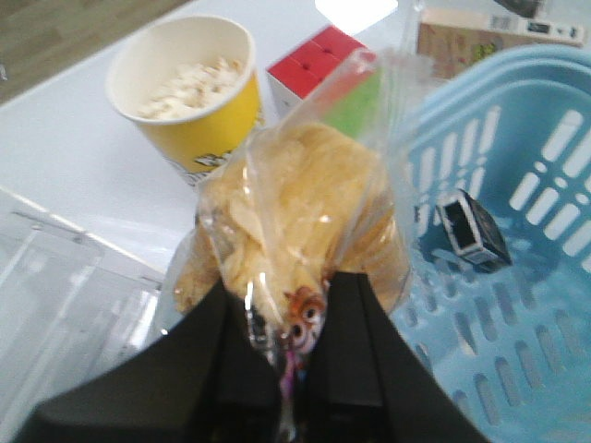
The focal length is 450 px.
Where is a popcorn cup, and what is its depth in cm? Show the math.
Pixel: (198, 140)
Edge pixels: (144, 134), (248, 31)
Size in pixels = √((248 − 144)² + (134 − 31)²) = 146 px
Physical size ≈ 11.5 cm
Distance = focal length × physical size ÷ size in pixels = 450 × 11.5 ÷ 146 = 35.4 cm
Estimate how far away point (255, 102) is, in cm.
37.9
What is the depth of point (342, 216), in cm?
11.2
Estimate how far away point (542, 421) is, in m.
0.347
